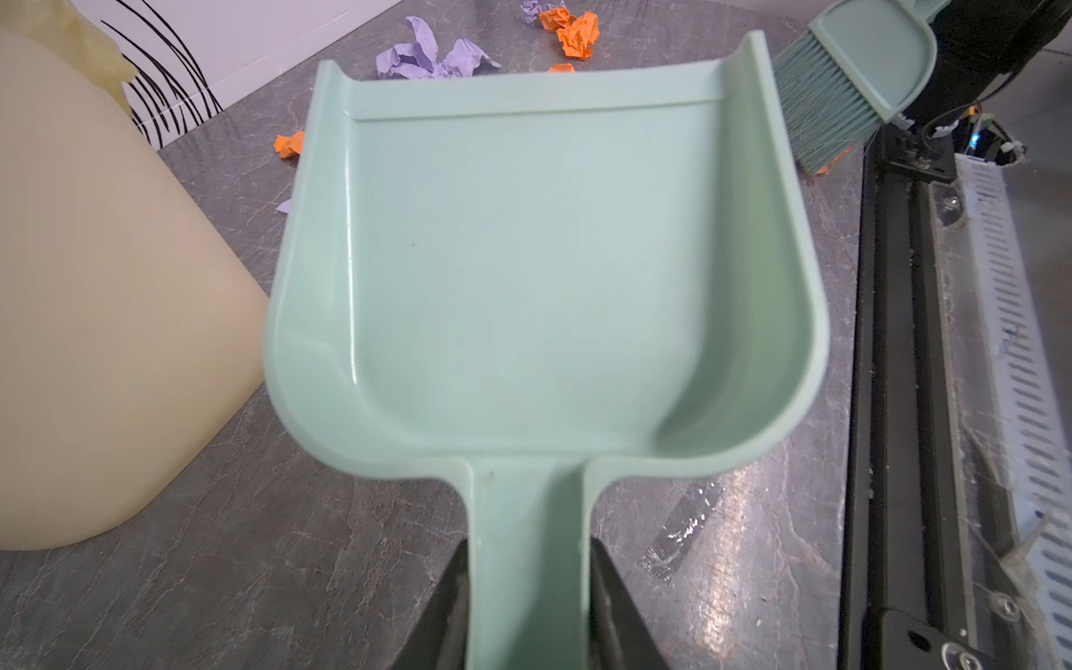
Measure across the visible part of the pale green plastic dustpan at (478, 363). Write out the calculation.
Real size ≈ 12.9 cm
Edge pixels: (267, 378), (827, 339)
Size in pixels = √((827 − 267)² + (378 − 339)²) = 561 px
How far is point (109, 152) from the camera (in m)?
0.158
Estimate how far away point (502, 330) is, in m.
0.120
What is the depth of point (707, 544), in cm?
22.6
